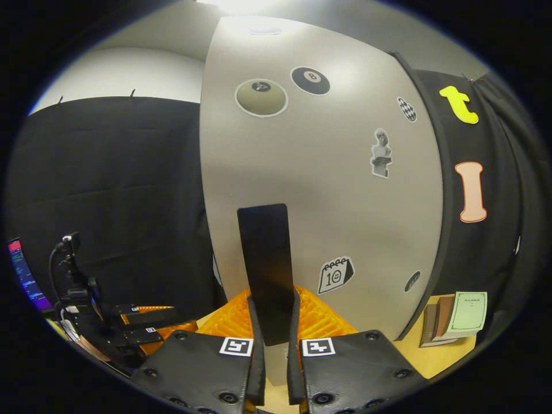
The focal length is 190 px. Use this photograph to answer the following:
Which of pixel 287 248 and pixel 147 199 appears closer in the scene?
pixel 287 248

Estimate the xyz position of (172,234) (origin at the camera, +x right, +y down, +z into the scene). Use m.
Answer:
(-0.432, 0.127, 0.678)

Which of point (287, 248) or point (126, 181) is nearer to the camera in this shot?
point (287, 248)

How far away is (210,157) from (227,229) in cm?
6.5

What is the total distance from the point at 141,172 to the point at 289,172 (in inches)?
29.12

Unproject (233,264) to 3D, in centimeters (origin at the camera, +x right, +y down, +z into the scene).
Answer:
(-3.5, 5.2, 13.9)

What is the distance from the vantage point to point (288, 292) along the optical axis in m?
0.12

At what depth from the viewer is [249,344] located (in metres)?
0.06

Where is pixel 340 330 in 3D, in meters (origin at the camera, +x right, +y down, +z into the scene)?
(0.036, 0.078, 0.077)

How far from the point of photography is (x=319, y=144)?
157 millimetres

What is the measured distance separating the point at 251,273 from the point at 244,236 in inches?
1.18

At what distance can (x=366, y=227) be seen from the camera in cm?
17.7

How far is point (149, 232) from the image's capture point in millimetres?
610

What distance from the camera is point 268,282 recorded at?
0.12 m

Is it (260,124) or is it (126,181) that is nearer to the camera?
(260,124)

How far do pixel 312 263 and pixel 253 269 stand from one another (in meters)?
0.07

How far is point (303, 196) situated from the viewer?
157mm

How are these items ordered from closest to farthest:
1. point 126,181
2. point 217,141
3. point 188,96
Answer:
point 217,141 < point 126,181 < point 188,96

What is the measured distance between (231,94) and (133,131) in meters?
0.79

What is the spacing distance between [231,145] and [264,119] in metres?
0.04

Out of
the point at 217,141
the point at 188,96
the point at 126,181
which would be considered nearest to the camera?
the point at 217,141

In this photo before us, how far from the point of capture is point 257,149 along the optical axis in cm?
14.4

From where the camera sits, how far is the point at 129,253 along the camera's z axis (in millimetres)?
539
